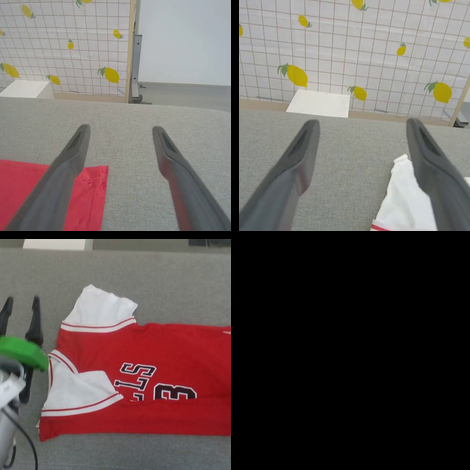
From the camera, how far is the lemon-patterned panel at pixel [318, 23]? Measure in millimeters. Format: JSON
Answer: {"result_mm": 758}
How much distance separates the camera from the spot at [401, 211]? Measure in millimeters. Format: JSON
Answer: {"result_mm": 245}
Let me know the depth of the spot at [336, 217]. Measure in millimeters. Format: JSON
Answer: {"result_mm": 235}
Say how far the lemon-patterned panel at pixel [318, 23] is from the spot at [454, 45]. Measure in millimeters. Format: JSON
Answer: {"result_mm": 498}
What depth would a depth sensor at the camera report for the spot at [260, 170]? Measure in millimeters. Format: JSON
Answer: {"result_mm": 279}
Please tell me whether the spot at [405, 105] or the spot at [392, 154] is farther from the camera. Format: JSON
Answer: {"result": "spot at [405, 105]"}
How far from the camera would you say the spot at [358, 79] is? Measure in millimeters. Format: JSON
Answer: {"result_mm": 879}
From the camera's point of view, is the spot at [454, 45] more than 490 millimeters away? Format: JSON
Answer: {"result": true}
